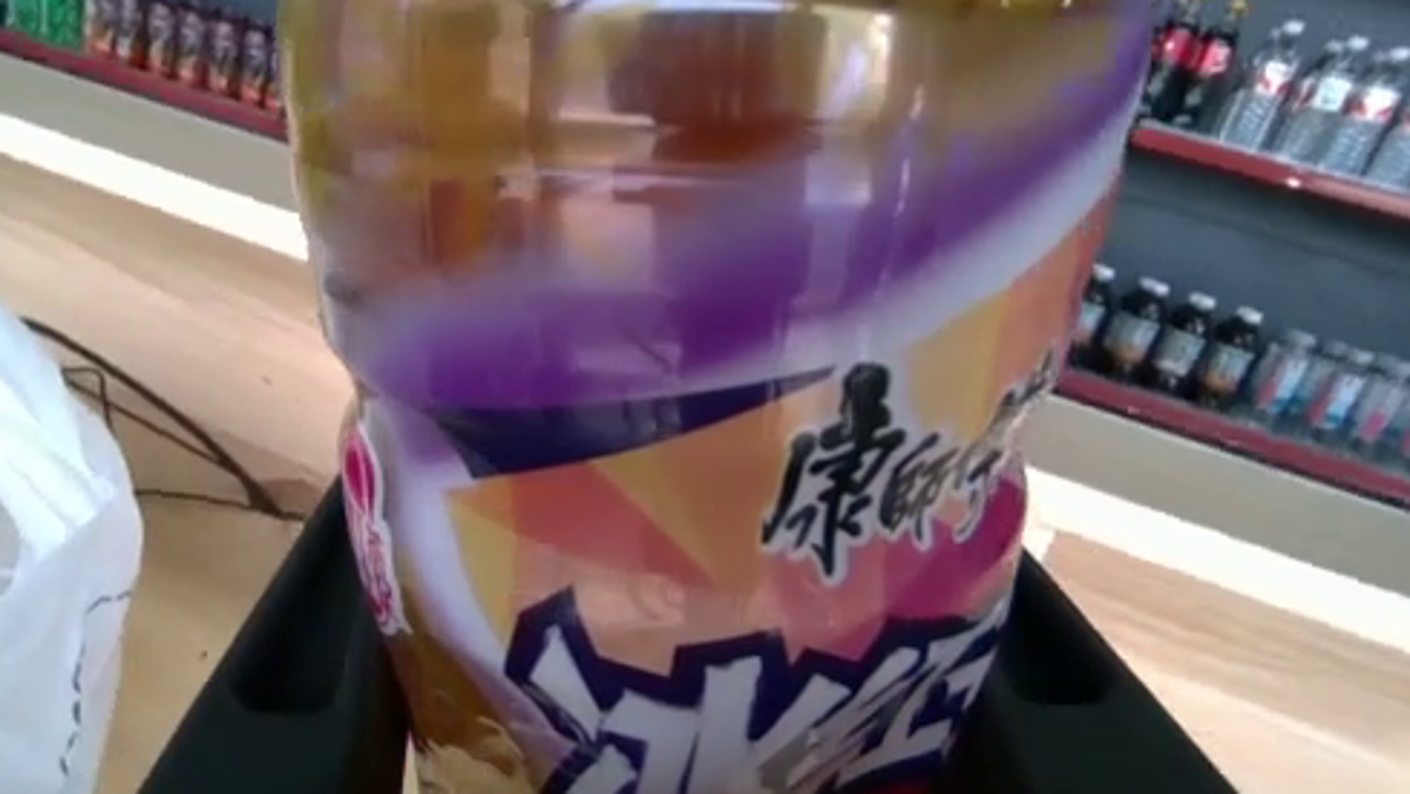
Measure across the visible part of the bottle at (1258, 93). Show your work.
True size ~ 19.9 cm
Edges: (1233, 145), (1295, 22)
Size in pixels = sqrt((1295 - 1233)**2 + (145 - 22)**2) = 138 px
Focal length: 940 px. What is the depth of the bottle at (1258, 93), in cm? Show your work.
Depth = focal length * true size / size in pixels = 940 * 19.9 / 138 = 135.6 cm
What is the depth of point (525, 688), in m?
0.074
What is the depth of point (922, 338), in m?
0.061
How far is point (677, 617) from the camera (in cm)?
6.8
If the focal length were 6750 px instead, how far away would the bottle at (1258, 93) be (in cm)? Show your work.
Depth = focal length * true size / size in pixels = 6750 * 19.9 / 138 = 973.4 cm
